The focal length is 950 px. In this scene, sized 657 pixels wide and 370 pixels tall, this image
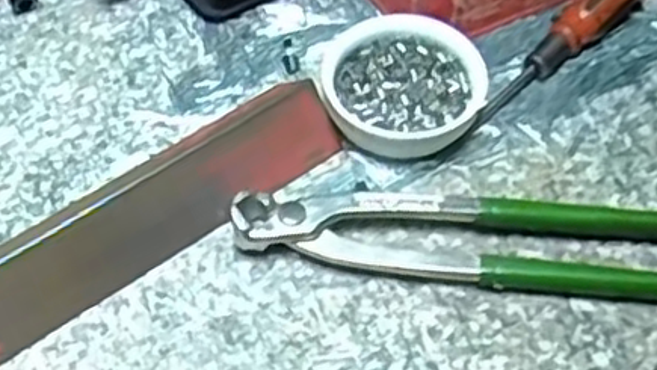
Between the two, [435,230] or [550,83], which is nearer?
[435,230]

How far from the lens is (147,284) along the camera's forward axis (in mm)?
391

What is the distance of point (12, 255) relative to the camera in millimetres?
372

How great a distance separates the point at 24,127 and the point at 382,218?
6.89 inches

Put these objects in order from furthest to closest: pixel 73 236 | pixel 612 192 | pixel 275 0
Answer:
1. pixel 275 0
2. pixel 612 192
3. pixel 73 236

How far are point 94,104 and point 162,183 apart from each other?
7.7 centimetres

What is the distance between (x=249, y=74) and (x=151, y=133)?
0.195 ft

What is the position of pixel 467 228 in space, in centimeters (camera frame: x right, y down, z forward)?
(6.0, 1.9, 41.4)

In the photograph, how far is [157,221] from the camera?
398mm

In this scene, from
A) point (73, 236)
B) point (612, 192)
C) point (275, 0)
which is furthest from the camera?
point (275, 0)

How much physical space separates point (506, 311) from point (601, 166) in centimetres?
9.2

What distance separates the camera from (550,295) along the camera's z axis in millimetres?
395

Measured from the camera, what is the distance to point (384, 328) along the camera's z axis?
0.383m

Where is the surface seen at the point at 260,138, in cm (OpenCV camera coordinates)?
(-3.0, -2.1, 41.7)

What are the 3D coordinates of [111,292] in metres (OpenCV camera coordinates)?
(-0.091, 0.045, 0.388)

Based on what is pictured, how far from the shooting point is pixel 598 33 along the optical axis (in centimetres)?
47.3

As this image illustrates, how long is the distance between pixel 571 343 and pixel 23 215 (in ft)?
0.781

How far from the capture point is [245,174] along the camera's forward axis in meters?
0.415

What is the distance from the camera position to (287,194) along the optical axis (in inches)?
16.75

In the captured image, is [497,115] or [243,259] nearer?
[243,259]

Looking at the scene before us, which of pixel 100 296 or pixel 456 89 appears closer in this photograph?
pixel 100 296

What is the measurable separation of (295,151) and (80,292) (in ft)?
0.373

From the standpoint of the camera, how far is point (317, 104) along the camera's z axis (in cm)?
43.1
